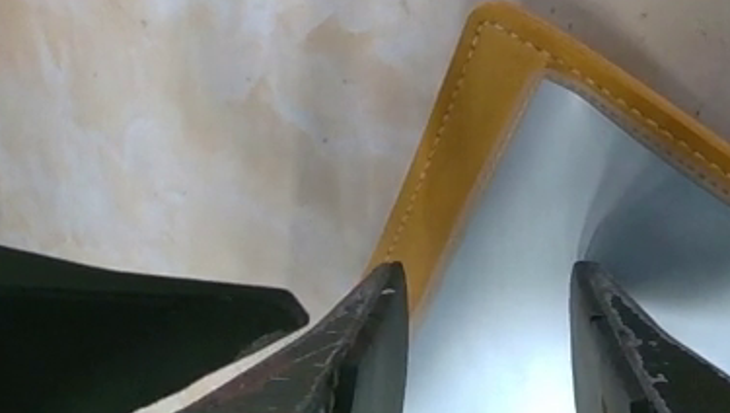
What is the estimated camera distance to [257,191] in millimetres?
228

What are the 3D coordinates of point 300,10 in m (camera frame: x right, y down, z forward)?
(-0.014, -0.044, 0.192)

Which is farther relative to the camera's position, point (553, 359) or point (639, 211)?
point (553, 359)

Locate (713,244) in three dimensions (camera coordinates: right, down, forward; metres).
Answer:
(0.057, 0.006, 0.131)

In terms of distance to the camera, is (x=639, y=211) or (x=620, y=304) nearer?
(x=620, y=304)

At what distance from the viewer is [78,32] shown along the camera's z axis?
26.6 centimetres

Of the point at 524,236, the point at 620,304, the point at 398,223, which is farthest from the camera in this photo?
the point at 398,223

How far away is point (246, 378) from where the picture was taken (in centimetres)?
9.7

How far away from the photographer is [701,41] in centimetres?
12.6

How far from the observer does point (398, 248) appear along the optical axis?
182 millimetres

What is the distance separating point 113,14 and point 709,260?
182 mm

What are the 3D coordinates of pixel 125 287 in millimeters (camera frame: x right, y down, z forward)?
(-47, 16, 179)

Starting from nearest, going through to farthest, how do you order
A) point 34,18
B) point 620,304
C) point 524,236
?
point 620,304 → point 524,236 → point 34,18

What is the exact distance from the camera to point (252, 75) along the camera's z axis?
0.213 m

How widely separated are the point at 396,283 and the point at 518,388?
56 mm

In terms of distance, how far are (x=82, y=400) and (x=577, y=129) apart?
12.0cm

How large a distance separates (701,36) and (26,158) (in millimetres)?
261

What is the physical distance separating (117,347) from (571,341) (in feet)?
0.306

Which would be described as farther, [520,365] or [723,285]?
[520,365]

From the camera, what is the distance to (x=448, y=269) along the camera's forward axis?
0.174 m

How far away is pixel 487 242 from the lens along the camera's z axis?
164mm

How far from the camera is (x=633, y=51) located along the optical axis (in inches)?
5.34

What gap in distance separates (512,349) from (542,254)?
0.97 inches
